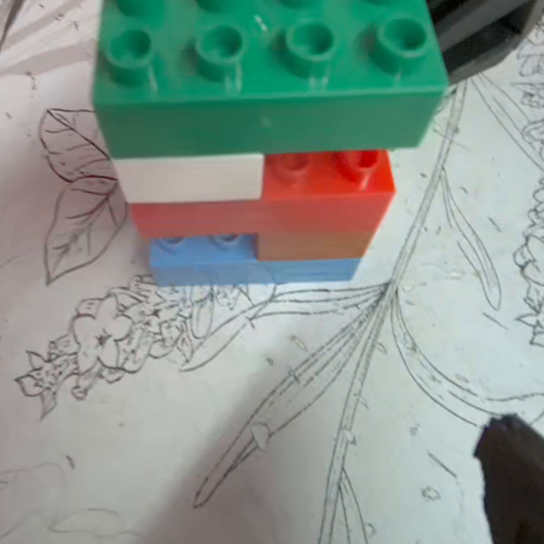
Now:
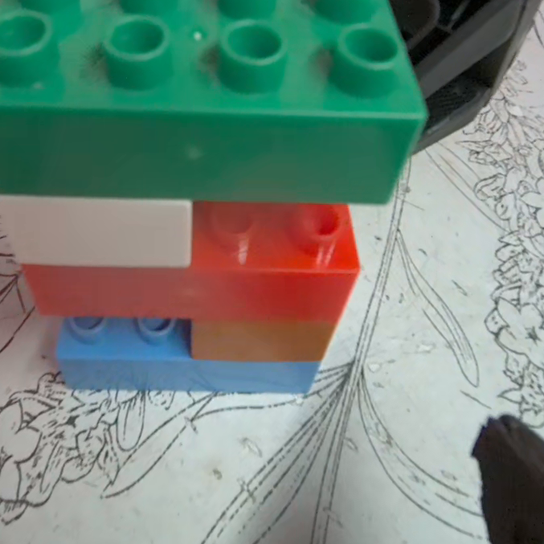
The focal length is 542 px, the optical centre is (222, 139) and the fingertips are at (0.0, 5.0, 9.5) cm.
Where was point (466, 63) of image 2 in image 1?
[490, 18]
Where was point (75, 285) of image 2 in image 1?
[170, 215]
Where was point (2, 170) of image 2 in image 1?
[120, 144]
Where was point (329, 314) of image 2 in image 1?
[368, 226]
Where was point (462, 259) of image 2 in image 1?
[500, 198]
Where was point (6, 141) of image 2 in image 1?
[125, 125]
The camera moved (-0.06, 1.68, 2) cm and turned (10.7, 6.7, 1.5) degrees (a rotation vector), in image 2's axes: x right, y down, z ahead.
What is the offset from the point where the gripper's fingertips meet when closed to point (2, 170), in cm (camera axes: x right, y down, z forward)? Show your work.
In image 1: (120, 144)
Lens distortion: small
Without the rotation = (120, 144) rotated by (-10.7, -6.7, -1.5) degrees = (51, 252)
Shift in y = 252 - 170 = 82 px
Pixels from centre = 252 - 139 = 113 px
Depth = (focal length * move down - pixels from centre * move ahead) / shift = (542 * 1.68 - 113 * 2) / 82 = (910.56 - 226) / 82 = 684.56 / 82 = 8.3 cm
Right of the camera = (x - centre x) * depth / focal length = (2 - 222) * 8.3 / 542 = -3.4 cm
Down from the camera = (y - centre y) * depth / focal length = (170 - 139) * 8.3 / 542 = 0.5 cm
From the fingertips = (right, down, depth) - fingertips = (-3.4, 0.5, 8.3) - (0.0, 5.0, 9.5) = (-3.4, -4.5, -1.2) cm
If I closed now, would that point be between the fingertips? no
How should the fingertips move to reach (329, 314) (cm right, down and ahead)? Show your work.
In image 1: (368, 226)
Lens distortion: small
Without the rotation = (368, 226) rotated by (-10.7, -6.7, -1.5) degrees = (311, 328)
Shift in x = 311 - 329 = -18 px
Pixels from centre = 311 - 222 = 89 px
Depth = (focal length * move right - pixels from centre * move ahead) / shift = (542 * (-0.06) - 89 * 2) / (-18) = (-32.52 - 178) / (-18) = -210.52 / (-18) = 11.7 cm
Right of the camera ~ 2.3 cm
Down from the camera ~ 3.6 cm
From the fingertips = (right, down, depth) - fingertips = (2.3, 3.6, 11.7) - (0.0, 5.0, 9.5) = (2.3, -1.4, 2.2) cm
If I closed now, would that point be between the fingertips? no
